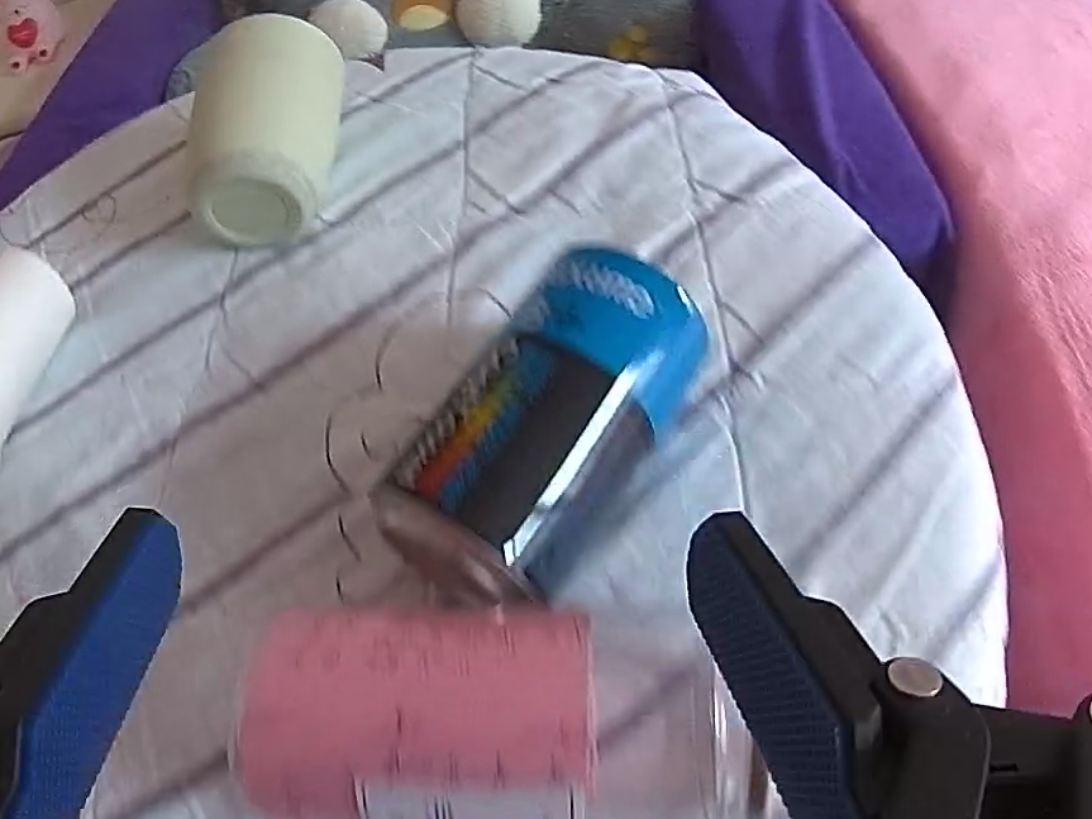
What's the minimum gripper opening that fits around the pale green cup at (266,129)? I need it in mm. Somewhere near 74 millimetres.
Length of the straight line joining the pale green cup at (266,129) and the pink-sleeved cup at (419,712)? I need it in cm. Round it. The distance is about 26 centimetres.
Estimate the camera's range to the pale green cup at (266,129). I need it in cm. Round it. 34 centimetres, roughly.
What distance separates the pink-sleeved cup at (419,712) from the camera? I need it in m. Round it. I'd estimate 0.17 metres.
